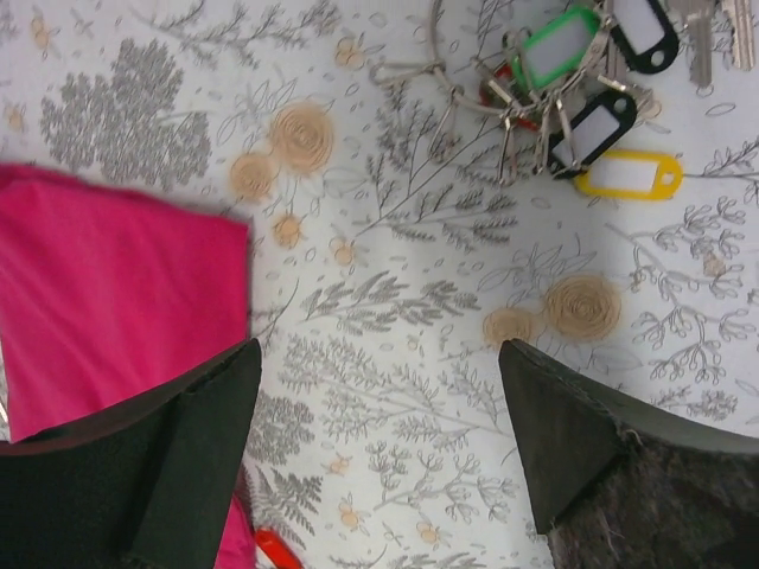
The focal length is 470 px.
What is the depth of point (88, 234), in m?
0.300
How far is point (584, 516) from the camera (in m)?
0.090
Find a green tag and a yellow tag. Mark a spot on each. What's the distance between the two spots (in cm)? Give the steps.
Green tag: at (554, 50), depth ≈ 21.4 cm
Yellow tag: at (625, 174), depth ≈ 22.6 cm
Difference in the image plane ≈ 6.8 cm
Depth difference = 22.6 - 21.4 = 1.2 cm
Straight-line distance = √(difference in the image plane² + depth difference²) = √(6.8² + 1.2²) = 6.9 cm
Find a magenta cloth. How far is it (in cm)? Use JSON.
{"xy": [125, 285], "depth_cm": 30.5}
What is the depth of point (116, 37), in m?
0.278
